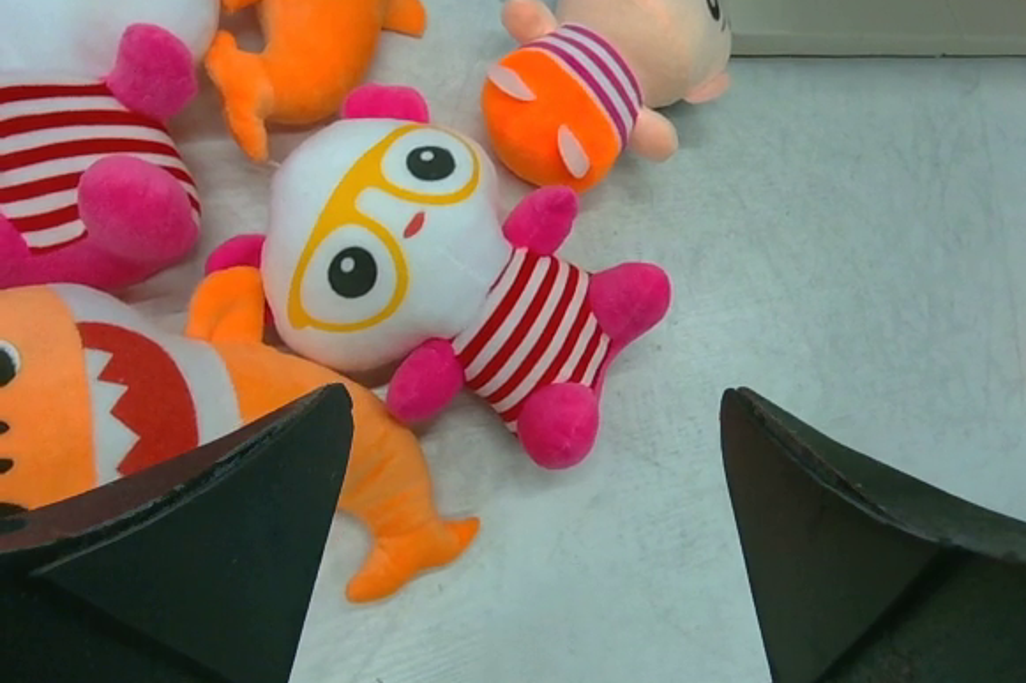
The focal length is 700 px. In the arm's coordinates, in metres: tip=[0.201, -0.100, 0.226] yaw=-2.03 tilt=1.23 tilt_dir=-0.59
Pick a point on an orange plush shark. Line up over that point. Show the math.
Orange plush shark: at (108, 396)
Going straight down, the gripper lands at: (420, 476)
Error right in the image ≈ -0.114 m
Error up in the image ≈ 0.017 m
Image right, in the arm's axes = (cos(yaw), sin(yaw)) = (cos(-2.03), sin(-2.03)) = (-0.443, -0.896)
Image up, in the arm's axes = (-sin(yaw), cos(yaw)) = (0.896, -0.443)
Move = error right · image right + error up · image up = -0.114 · (-0.443, -0.896) + 0.017 · (0.896, -0.443) = (0.066, 0.095) m
Goal = tip + move = (0.201, -0.100) + (0.066, 0.095) = (0.267, -0.005) m
Distance to move = √(0.066² + 0.095²) = 0.116 m
Already lined up (within 0.02 m)? 0.116 ≥ 0.02, so no
